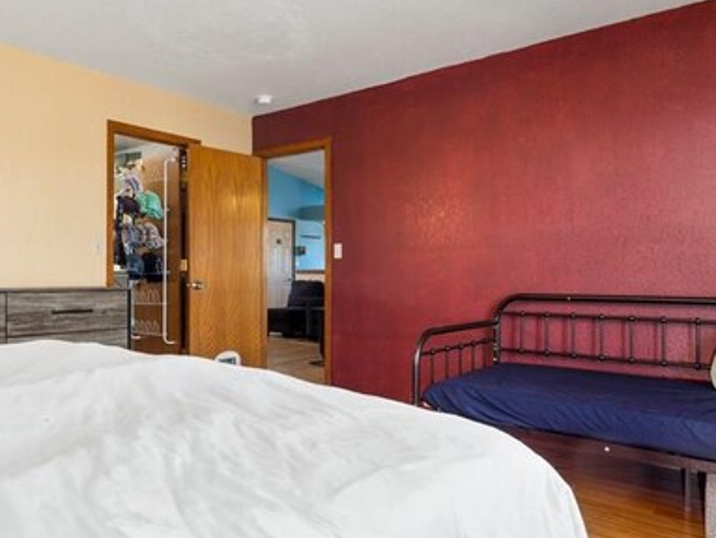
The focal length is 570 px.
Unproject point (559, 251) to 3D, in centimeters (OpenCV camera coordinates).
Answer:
(112, -10, 331)

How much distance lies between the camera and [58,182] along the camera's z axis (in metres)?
3.35

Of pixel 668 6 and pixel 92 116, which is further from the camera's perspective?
pixel 92 116

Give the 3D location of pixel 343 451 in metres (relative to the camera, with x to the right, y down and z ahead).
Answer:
(-0.03, 0.29, 0.90)

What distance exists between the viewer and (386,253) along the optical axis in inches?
158

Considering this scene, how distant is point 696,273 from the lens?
2.93 metres

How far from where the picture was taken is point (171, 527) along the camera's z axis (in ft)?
1.99

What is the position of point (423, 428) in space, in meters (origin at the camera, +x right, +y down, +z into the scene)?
(0.11, 0.29, 1.03)

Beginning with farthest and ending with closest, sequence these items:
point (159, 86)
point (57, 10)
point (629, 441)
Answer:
point (159, 86) → point (57, 10) → point (629, 441)

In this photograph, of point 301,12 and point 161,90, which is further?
point 161,90

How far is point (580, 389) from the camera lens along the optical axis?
2.58 metres

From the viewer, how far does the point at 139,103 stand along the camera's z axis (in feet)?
12.5

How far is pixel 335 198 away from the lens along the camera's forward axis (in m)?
4.27

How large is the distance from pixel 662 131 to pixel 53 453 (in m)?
3.12

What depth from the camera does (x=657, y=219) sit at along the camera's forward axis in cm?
303

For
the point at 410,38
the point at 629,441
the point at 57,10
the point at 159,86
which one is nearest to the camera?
the point at 629,441

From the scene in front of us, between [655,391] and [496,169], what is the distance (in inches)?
61.5

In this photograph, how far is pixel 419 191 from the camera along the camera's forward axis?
3.85m

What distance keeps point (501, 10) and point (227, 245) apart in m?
2.54

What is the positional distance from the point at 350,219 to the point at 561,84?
1622 millimetres

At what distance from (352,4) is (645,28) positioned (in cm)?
153

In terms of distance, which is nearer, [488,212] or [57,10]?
[57,10]

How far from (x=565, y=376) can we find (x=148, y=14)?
9.01 ft
